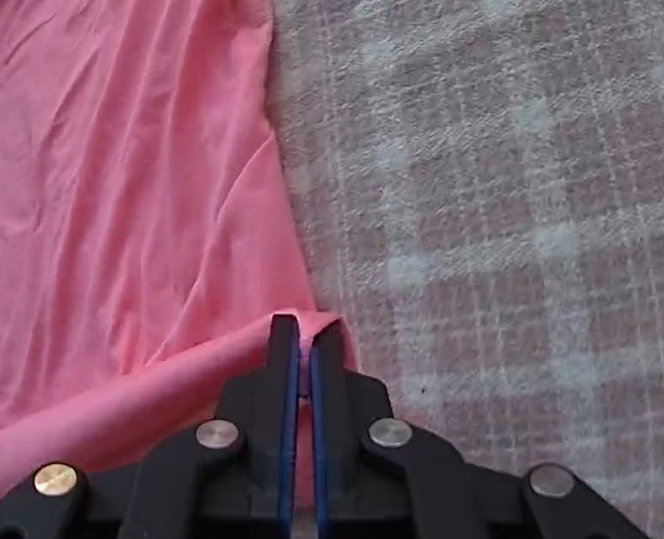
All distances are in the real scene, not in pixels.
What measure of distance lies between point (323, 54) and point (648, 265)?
0.443ft

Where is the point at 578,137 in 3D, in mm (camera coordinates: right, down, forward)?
(73, -36, 138)

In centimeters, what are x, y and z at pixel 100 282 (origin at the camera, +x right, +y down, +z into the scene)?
(-11.4, 0.9, 24.2)

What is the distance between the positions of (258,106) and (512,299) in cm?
11.8

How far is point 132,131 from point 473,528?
230 millimetres

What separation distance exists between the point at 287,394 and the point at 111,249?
0.177 meters

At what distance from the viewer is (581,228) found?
13.7cm

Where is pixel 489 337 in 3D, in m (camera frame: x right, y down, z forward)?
(0.046, 0.021, 0.149)

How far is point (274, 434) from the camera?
0.086 meters

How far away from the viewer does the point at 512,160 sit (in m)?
0.148

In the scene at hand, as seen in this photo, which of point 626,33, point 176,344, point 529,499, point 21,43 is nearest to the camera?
point 529,499

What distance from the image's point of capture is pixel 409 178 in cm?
16.5

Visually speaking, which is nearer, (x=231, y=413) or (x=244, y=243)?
(x=231, y=413)

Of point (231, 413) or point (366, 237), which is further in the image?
point (366, 237)

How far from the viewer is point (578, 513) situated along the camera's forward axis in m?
0.063

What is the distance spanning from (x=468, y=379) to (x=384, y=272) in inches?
1.72

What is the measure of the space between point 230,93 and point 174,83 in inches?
1.49

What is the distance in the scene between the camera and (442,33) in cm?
16.0

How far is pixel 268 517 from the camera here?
70 mm

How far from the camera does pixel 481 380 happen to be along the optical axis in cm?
15.0

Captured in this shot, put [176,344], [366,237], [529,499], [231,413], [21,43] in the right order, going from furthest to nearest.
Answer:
[21,43] → [176,344] → [366,237] → [231,413] → [529,499]

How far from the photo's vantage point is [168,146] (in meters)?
0.218

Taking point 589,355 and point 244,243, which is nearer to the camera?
point 589,355
